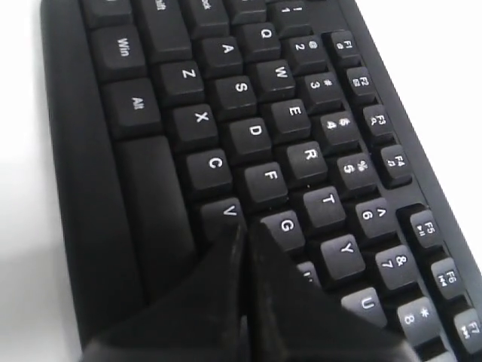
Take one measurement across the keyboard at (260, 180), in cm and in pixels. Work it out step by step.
True size: about 15.0 cm
Edge pixels: (57, 180), (436, 180)
Size in pixels = 436 - 57 = 379 px
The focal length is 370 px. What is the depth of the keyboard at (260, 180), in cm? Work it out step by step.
Depth = focal length * true size / size in pixels = 370 * 15.0 / 379 = 14.6 cm
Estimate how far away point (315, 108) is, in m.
0.15
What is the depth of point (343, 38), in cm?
17.1
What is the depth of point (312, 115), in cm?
15.6
